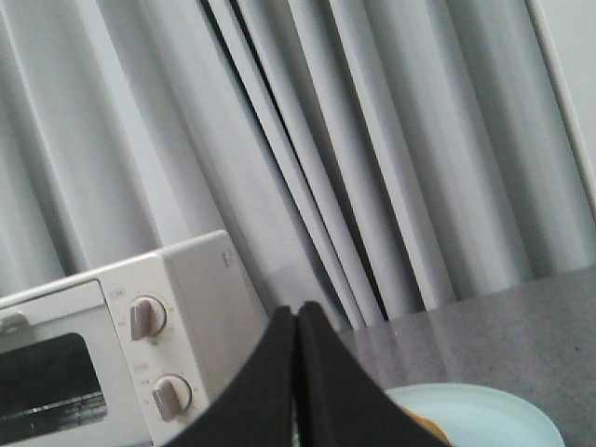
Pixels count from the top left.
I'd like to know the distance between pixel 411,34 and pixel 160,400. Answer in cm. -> 57.6 cm.
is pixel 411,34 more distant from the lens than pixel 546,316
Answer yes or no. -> Yes.
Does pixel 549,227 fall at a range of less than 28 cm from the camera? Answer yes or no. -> No.
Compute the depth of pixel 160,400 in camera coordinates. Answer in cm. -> 40.3 cm.
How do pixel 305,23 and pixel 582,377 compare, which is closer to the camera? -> Pixel 582,377.
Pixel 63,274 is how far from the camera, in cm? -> 77.0 cm.
